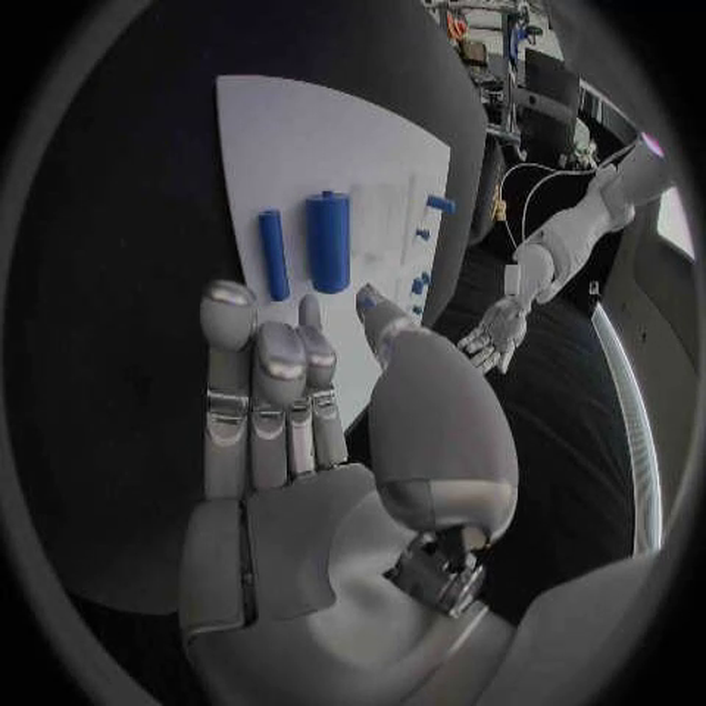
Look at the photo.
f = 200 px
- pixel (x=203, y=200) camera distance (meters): 0.086
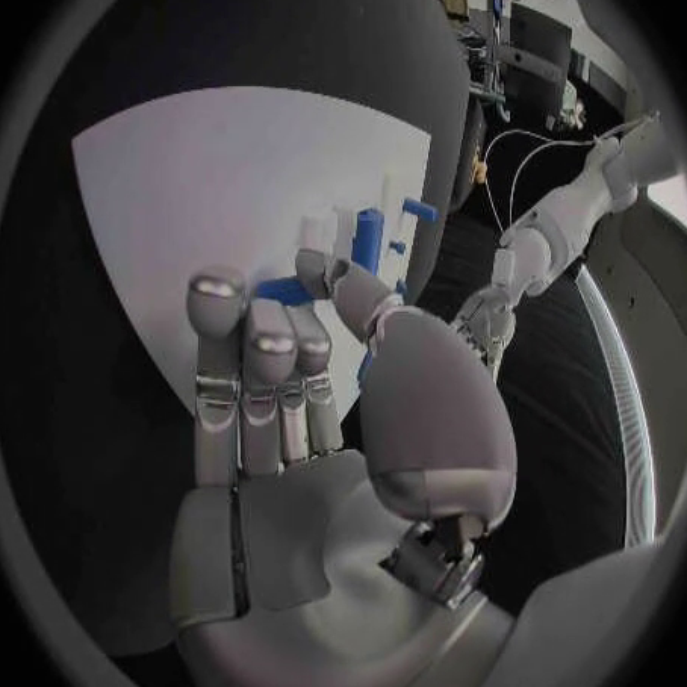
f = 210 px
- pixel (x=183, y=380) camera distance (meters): 0.098
